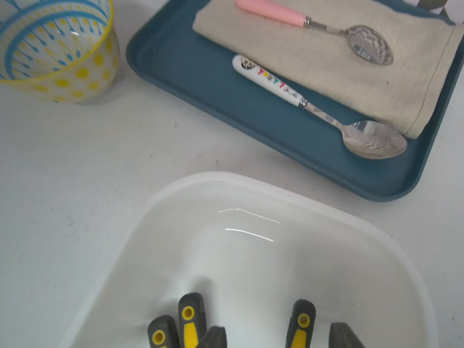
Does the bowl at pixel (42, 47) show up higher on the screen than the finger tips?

Yes.

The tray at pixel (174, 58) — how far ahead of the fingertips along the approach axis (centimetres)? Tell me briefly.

That'd be 20.5cm.

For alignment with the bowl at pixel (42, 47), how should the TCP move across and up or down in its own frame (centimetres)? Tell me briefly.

Shift 22.7cm left and 12.0cm up.

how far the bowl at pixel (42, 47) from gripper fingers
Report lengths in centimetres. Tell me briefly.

It's 32.8cm.

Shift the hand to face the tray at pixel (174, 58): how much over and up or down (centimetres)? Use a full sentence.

Move 9.4cm left and 11.1cm up to align with the tray at pixel (174, 58).

